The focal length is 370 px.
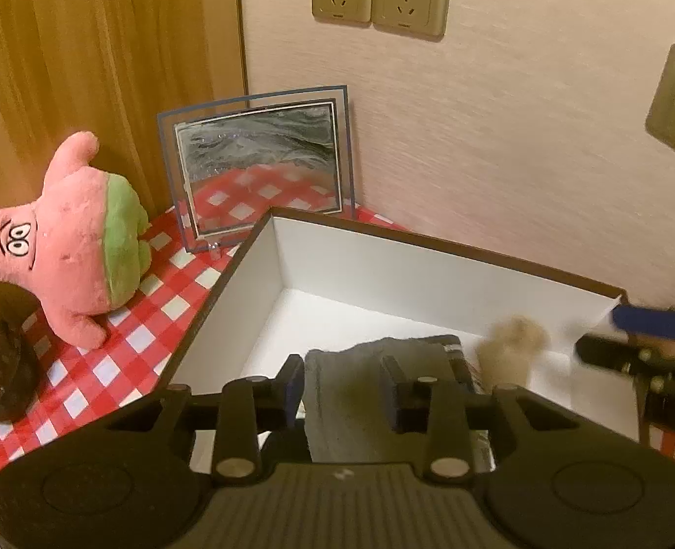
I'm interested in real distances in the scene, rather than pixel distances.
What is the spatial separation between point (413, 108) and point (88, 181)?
361 millimetres

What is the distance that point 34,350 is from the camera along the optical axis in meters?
0.33

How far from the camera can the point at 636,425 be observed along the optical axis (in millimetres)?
185

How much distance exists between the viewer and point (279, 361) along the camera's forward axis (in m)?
0.35

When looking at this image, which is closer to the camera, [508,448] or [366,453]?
[508,448]

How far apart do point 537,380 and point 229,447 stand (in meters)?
0.35

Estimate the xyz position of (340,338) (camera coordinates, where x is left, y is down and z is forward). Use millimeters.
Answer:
(-3, 64, 364)

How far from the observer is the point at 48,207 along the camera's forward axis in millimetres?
282

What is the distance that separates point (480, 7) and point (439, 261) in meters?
0.25

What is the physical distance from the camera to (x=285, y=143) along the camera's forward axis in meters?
0.40

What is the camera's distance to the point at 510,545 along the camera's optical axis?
38 millimetres

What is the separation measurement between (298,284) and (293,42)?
0.31 m

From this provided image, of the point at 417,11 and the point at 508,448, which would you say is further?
the point at 417,11

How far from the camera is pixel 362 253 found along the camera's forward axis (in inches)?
12.95

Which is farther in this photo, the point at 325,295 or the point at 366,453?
the point at 325,295

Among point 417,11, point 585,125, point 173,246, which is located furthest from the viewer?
point 173,246

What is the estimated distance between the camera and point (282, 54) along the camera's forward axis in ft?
1.42

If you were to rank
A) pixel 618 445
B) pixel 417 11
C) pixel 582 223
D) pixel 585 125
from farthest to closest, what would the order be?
pixel 582 223, pixel 417 11, pixel 585 125, pixel 618 445

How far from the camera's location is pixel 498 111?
1.021ft

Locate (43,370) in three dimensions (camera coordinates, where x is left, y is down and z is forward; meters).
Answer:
(0.347, 0.112, 0.318)

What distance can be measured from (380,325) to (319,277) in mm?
80

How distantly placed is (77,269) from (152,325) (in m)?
0.11

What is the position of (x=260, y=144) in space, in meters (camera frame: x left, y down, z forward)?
(0.087, -0.147, 0.389)
